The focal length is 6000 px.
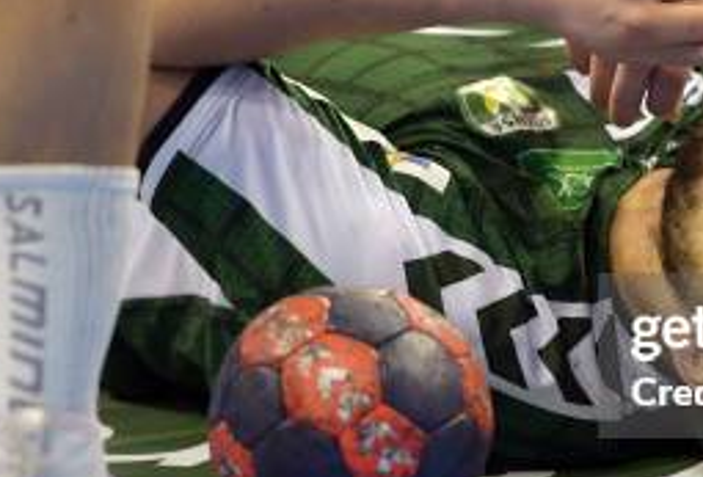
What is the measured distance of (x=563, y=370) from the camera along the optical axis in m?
6.02

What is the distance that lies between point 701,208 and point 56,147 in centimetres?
155

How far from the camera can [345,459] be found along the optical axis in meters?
5.27

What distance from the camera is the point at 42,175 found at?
446 cm

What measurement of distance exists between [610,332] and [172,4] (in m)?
0.56

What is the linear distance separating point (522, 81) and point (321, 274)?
2.57 feet

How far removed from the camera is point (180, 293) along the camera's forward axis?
6192 mm

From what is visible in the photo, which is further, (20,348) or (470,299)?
(470,299)

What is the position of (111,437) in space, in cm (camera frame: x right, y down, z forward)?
(-26, 21, 640)

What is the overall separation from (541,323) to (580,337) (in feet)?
0.14

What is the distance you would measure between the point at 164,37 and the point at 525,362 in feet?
1.66

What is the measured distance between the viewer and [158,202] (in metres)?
5.99

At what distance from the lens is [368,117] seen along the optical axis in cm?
663

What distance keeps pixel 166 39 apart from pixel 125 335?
2.22ft

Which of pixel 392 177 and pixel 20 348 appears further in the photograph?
pixel 392 177

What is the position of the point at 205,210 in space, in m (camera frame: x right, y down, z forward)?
(-0.15, -0.03, 5.99)

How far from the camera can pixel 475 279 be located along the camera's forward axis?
603cm

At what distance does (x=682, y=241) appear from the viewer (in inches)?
232

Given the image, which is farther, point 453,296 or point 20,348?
point 453,296

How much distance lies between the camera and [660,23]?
18.5ft

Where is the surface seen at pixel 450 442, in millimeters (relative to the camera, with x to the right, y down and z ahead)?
(88, 181, 5326)
